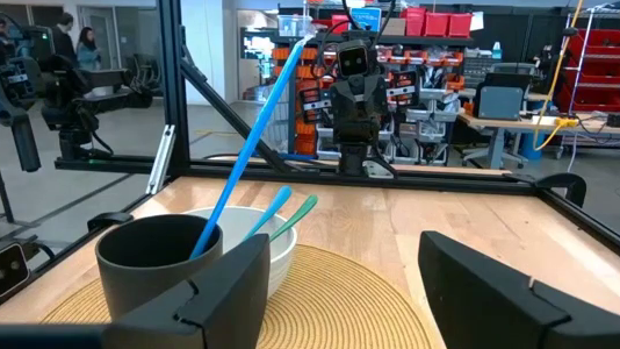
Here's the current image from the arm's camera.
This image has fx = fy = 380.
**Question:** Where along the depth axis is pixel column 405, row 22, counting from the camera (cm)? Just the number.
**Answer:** 211

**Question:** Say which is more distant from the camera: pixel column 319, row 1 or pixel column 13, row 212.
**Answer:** pixel column 319, row 1

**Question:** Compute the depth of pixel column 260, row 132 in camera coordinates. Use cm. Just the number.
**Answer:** 26

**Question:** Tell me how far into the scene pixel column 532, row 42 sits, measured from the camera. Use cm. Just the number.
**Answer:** 409

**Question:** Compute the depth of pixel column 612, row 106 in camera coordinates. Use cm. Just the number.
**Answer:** 376

